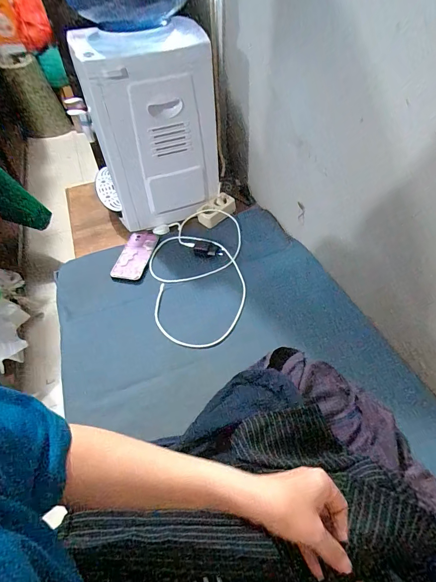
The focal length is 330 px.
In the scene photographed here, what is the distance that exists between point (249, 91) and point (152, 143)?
36.0cm

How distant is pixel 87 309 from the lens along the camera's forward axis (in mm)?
731

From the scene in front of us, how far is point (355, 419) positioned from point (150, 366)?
1.195ft

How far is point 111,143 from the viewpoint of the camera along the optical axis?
93.0 cm

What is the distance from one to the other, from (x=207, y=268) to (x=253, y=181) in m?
0.54

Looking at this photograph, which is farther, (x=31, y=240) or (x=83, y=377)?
(x=31, y=240)

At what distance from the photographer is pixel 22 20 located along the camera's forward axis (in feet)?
6.87

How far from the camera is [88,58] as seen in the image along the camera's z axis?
65.9 centimetres

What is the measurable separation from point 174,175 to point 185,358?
0.49m

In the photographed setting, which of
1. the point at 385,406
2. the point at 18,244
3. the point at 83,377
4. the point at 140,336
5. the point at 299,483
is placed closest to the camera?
the point at 299,483

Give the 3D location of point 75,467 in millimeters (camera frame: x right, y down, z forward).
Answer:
(-144, 178, 336)

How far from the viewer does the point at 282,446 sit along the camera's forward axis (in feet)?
1.52

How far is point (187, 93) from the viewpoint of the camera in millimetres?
772

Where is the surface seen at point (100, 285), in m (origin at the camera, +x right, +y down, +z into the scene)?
(-0.284, -0.014, 0.799)

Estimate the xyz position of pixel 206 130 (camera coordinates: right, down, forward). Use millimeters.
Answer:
(-29, -409, 845)

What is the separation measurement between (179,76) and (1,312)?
1.20 meters

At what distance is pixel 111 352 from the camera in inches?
25.23

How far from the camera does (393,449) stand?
1.610ft

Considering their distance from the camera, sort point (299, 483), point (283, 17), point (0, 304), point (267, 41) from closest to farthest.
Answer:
point (299, 483) → point (283, 17) → point (267, 41) → point (0, 304)

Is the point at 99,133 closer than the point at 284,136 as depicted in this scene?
Yes

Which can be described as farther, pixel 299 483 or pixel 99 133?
pixel 99 133

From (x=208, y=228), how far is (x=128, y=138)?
31.4 centimetres

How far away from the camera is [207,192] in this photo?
3.069ft
